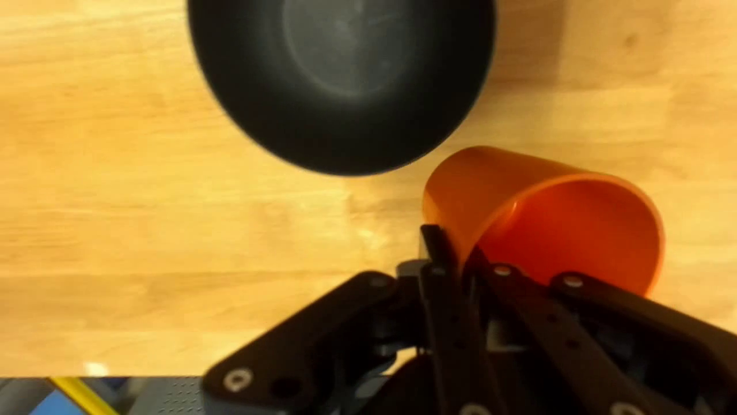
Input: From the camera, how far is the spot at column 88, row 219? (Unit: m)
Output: 0.403 m
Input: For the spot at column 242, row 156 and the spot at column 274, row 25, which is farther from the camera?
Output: The spot at column 242, row 156
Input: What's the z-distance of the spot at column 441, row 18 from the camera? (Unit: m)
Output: 0.285 m
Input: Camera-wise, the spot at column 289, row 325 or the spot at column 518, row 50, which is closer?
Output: The spot at column 289, row 325
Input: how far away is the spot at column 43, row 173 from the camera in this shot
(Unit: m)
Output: 0.381 m
